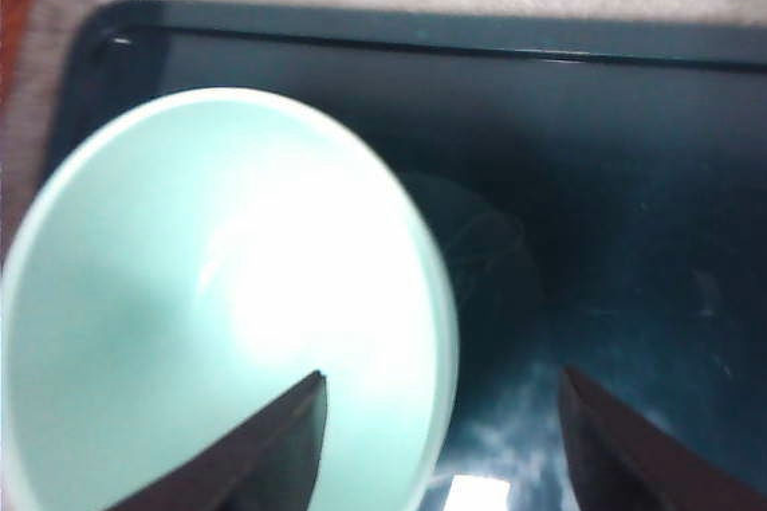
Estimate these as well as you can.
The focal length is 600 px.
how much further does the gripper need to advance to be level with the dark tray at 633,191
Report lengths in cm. 5.2 cm
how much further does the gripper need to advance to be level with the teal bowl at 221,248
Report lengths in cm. 7.0 cm
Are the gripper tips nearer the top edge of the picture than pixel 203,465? yes
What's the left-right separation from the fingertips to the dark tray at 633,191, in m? 0.051 m right
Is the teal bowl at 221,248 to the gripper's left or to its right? left
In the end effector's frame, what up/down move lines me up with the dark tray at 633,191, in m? 0.027 m up
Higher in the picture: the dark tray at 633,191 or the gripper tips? the dark tray at 633,191
